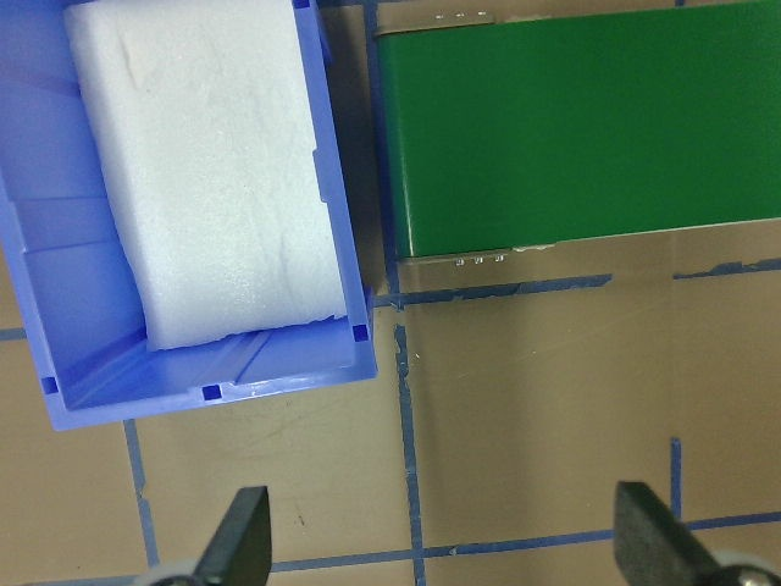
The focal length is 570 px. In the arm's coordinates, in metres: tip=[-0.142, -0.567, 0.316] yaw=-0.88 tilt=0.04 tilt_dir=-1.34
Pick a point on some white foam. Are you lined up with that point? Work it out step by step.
White foam: at (193, 84)
Where the gripper would land: (397, 313)
Offset right in the image ≈ -0.148 m
Offset up in the image ≈ 0.180 m
Image right, in the arm's axes = (cos(yaw), sin(yaw)) = (cos(-0.88), sin(-0.88)) = (0.637, -0.771)
Image up, in the arm's axes = (-sin(yaw), cos(yaw)) = (0.771, 0.637)
Move = offset right × image right + offset up × image up = -0.148 × (0.637, -0.771) + 0.180 × (0.771, 0.637) = (0.045, 0.229) m
Goal = tip + move = (-0.142, -0.567) + (0.045, 0.229) = (-0.097, -0.338) m
Length of the move = √(0.045² + 0.229²) = 0.233 m
Lined up (within 0.02 m)? 0.233 ≥ 0.02, so no
